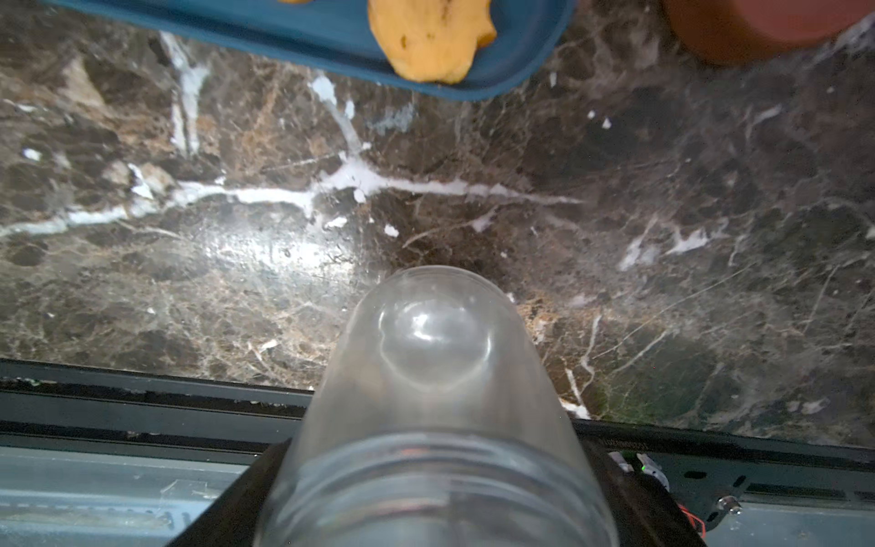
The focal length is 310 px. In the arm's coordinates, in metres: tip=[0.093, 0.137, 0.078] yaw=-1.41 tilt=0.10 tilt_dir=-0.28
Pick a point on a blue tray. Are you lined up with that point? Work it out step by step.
Blue tray: pixel (320, 35)
Where the gripper would land: (429, 330)
Gap right in the picture ≈ -0.040 m
Gap up in the picture ≈ 0.118 m
Picture right, in the arm's axes = (cos(yaw), sin(yaw)) = (cos(-1.41), sin(-1.41)) = (0.160, -0.987)
Picture up, in the arm's axes = (-sin(yaw), cos(yaw)) = (0.987, 0.160)
Move = gap right × picture right + gap up × picture up = -0.040 × (0.160, -0.987) + 0.118 × (0.987, 0.160) = (0.110, 0.058) m
Target = tip + move = (0.093, 0.137) + (0.110, 0.058) = (0.203, 0.195) m
Distance to move = √(0.110² + 0.058²) = 0.124 m
Lined up (within 0.02 m)? 0.124 ≥ 0.02, so no
